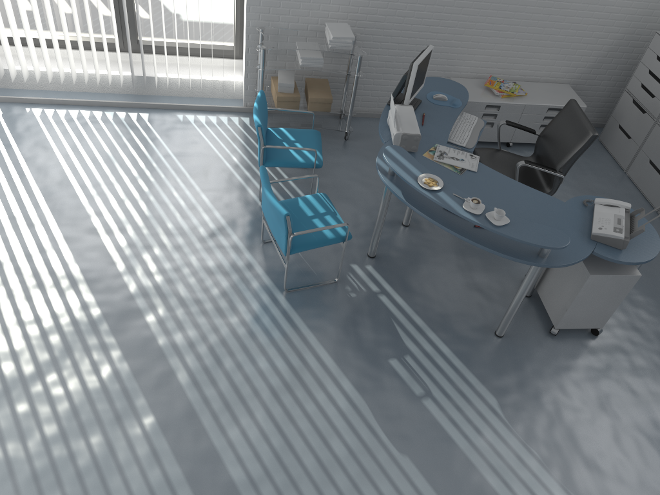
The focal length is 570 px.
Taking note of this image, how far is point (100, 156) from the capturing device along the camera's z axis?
4.65 metres

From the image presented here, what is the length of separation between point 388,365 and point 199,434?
1197 millimetres

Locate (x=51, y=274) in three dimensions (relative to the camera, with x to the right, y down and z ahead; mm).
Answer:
(-1808, 174, 3717)

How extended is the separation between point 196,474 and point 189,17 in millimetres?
4131

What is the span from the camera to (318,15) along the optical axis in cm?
487

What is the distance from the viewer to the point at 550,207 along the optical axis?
12.0ft

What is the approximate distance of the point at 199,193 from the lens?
4.48 meters

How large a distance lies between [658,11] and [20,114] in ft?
19.0

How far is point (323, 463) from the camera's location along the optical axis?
3.04 metres

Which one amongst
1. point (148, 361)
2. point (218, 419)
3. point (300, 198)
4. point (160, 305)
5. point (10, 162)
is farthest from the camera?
point (10, 162)

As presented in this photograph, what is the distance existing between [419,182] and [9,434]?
8.54 ft

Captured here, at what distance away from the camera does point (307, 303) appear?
3819 millimetres

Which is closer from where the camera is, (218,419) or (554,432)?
(218,419)

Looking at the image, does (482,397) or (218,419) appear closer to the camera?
(218,419)

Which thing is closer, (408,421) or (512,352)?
(408,421)

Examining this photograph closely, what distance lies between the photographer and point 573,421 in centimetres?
343

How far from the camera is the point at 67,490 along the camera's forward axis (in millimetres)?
2780

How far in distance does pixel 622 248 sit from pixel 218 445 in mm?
2603

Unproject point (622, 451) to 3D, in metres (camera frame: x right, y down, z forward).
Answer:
(1.70, 1.19, 3.32)

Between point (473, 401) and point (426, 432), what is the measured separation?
1.28ft

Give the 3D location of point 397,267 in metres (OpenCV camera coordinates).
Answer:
(0.50, 0.15, 4.17)

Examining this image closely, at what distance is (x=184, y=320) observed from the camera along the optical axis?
359cm

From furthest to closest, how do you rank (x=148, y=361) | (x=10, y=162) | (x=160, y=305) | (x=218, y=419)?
(x=10, y=162), (x=160, y=305), (x=148, y=361), (x=218, y=419)
